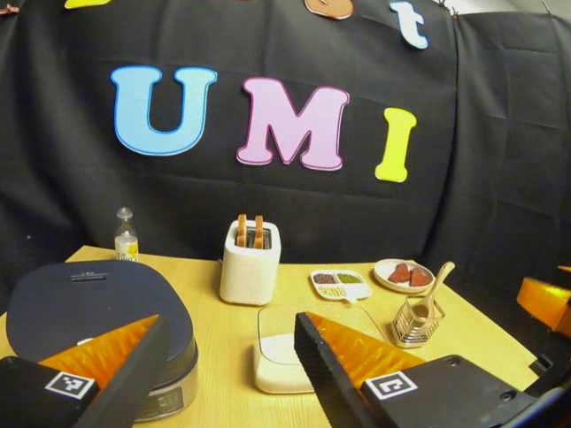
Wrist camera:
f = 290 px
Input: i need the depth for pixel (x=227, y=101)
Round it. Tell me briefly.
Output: From the viewpoint of this photo, pixel (x=227, y=101) is 77 centimetres away.
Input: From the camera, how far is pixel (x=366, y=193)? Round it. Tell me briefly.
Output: Relative to the camera, pixel (x=366, y=193) sits at a depth of 94 centimetres.
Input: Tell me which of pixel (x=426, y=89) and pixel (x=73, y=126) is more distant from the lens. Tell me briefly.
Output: Out of pixel (x=426, y=89) and pixel (x=73, y=126), the one further from the camera is pixel (x=426, y=89).
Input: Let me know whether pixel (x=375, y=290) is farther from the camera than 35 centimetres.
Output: yes
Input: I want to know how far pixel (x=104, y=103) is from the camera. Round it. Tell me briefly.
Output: The depth of pixel (x=104, y=103) is 66 centimetres.
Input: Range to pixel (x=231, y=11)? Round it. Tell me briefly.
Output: Looking through the camera, pixel (x=231, y=11) is about 68 centimetres away.
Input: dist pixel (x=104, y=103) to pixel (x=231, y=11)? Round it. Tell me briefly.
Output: Taking depth into account, pixel (x=104, y=103) and pixel (x=231, y=11) are 53 centimetres apart.
